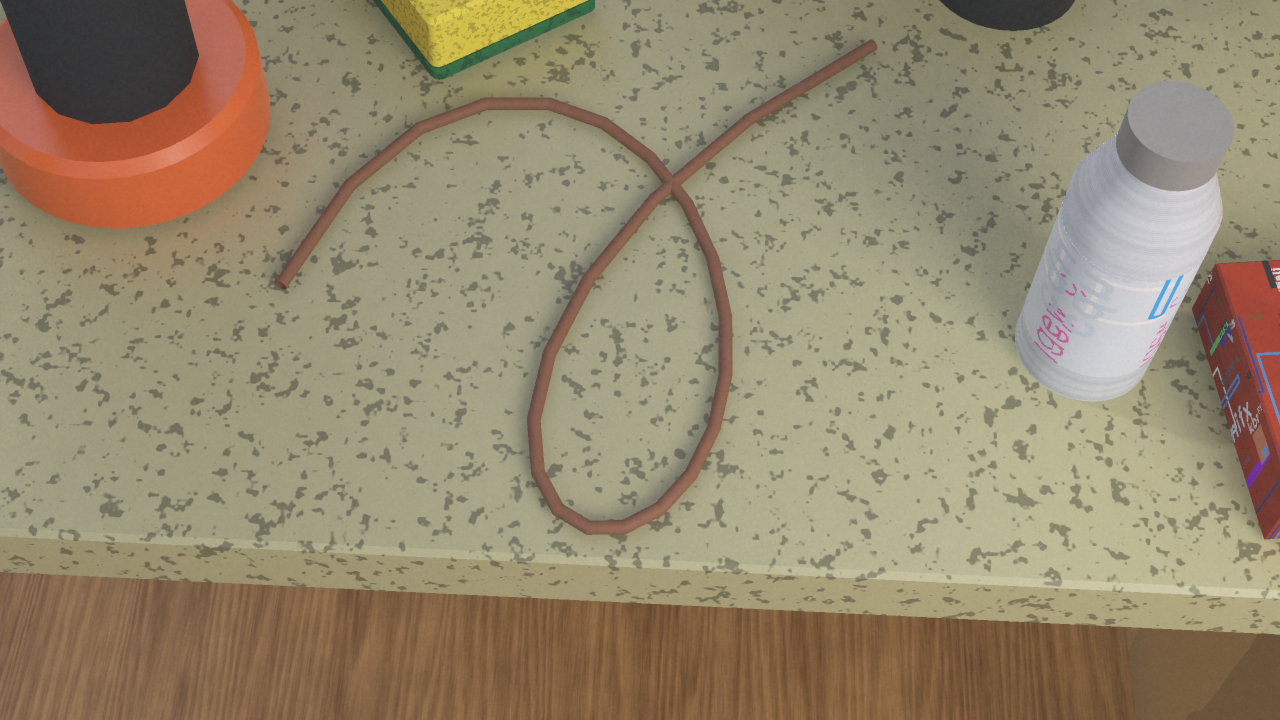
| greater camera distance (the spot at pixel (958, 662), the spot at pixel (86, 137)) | the spot at pixel (958, 662) |
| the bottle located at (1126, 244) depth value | 20.2 inches |
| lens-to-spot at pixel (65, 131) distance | 23.0 inches |
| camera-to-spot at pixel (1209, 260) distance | 24.2 inches |
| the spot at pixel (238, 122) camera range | 23.5 inches |
